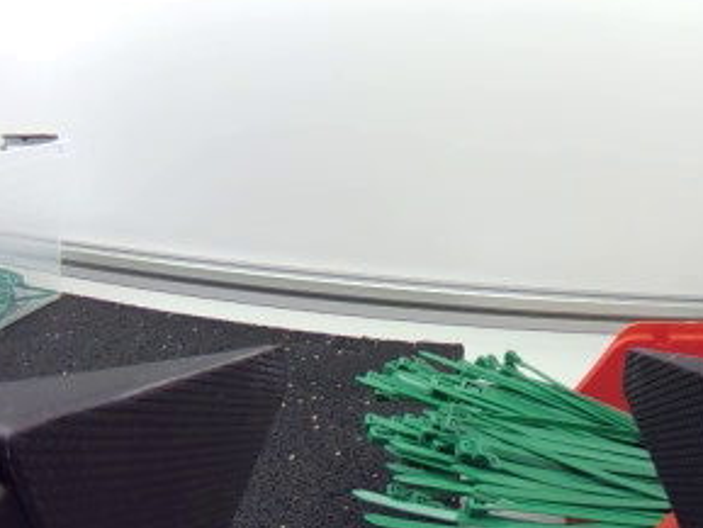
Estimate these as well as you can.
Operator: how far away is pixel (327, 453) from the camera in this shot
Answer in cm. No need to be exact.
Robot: 36 centimeters
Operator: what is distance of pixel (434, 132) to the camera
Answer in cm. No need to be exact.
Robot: 59 centimeters
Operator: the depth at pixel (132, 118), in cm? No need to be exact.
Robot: 66 centimeters
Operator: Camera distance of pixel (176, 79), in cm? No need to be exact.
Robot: 64 centimeters
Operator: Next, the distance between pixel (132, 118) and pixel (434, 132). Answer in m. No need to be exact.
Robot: 0.39 meters
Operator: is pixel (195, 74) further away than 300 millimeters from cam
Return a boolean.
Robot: True
